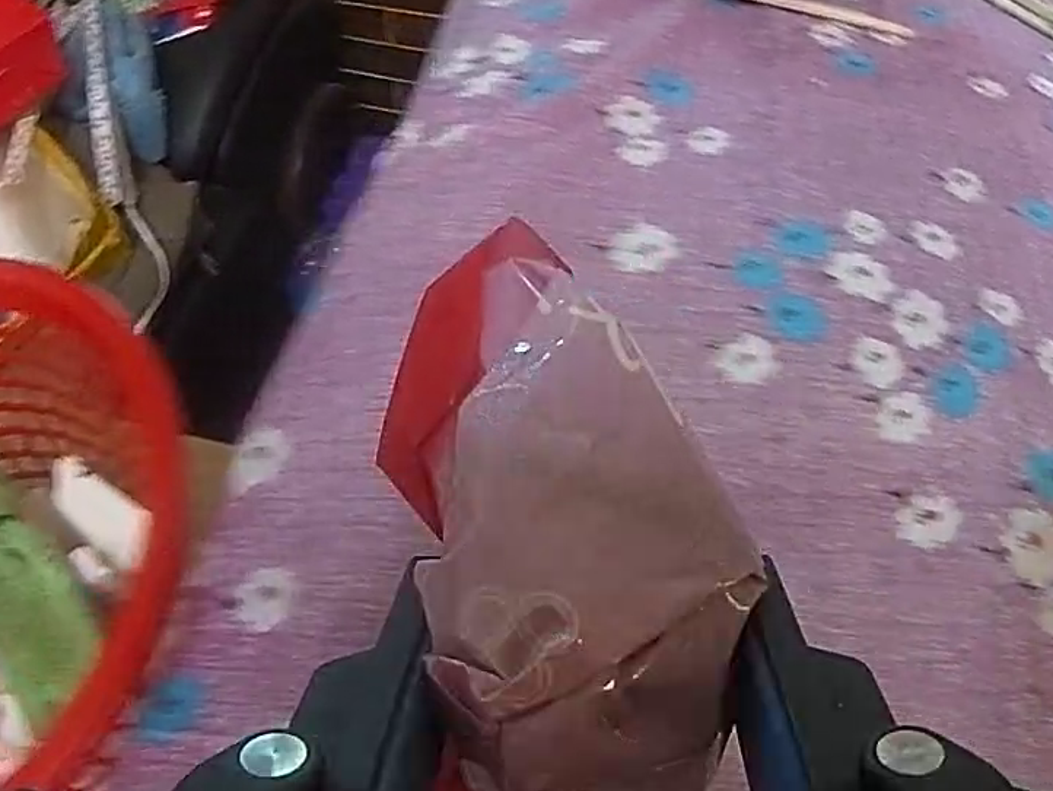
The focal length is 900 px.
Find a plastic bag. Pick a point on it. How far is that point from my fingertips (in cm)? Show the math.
Where the fingertips would meet: at (591, 584), depth ≈ 13.1 cm
Plastic bag: at (594, 587), depth ≈ 9.5 cm
Forward = object depth − fingertip depth = 9.5 − 13.1 = -3.6 cm
Right of the fingertips ≈ 0.0 cm
Down from the fingertips ≈ -0.9 cm
Total distance = √(forward² + right² + down²) = √((-3.6)² + 0.0² + (-0.9)²) = 3.7 cm
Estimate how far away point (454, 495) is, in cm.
10.2
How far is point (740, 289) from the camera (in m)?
0.31
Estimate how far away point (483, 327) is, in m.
0.12
